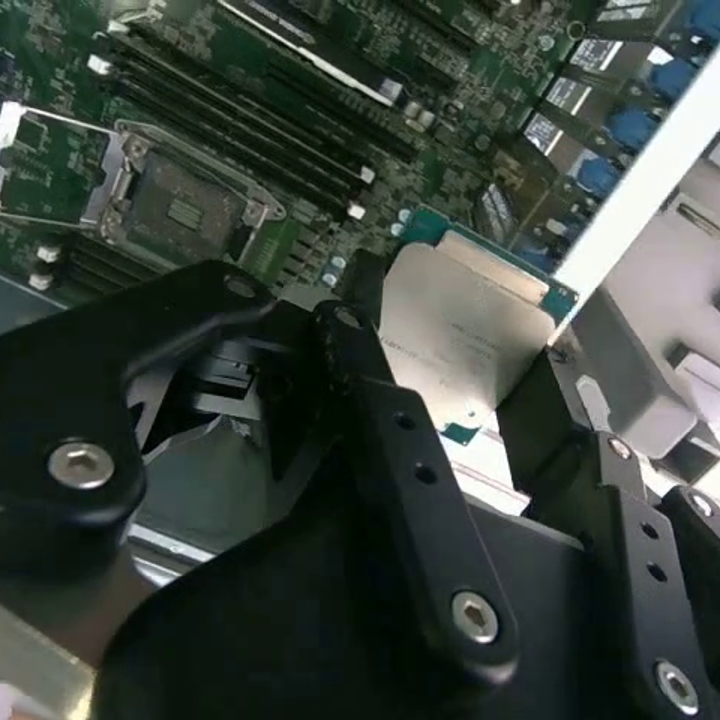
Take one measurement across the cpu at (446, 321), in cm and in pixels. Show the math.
Physical size ≈ 4.2 cm
Edges: (385, 277), (521, 376)
Size in pixels = √((521 − 385)² + (376 − 277)²) = 168 px
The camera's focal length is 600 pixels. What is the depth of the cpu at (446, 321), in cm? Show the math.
Distance from the camera = focal length × physical size / size in pixels = 600 × 4.2 / 168 = 15.0 cm
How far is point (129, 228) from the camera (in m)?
0.353
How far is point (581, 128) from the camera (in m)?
0.239
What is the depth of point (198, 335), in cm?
9.1
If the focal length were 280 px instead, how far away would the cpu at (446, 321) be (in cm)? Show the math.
Distance from the camera = focal length × physical size / size in pixels = 280 × 4.2 / 168 = 7.0 cm
